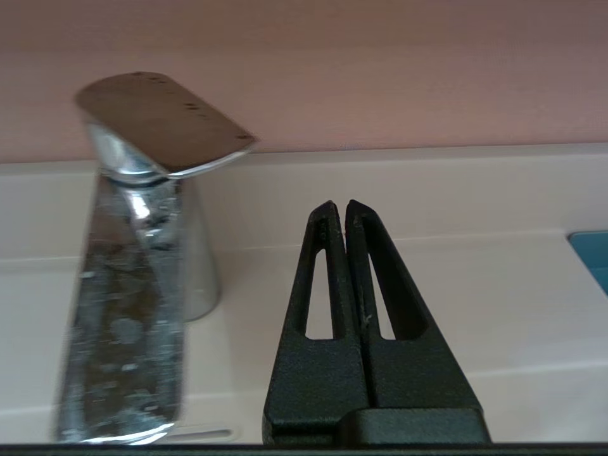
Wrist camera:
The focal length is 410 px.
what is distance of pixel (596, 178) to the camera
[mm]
311 mm
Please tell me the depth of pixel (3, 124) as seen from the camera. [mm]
269 mm
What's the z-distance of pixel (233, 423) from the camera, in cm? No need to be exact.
25 cm
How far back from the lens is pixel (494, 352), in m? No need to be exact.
0.27 m
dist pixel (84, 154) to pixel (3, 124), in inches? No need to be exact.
2 in
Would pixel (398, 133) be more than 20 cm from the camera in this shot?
Yes
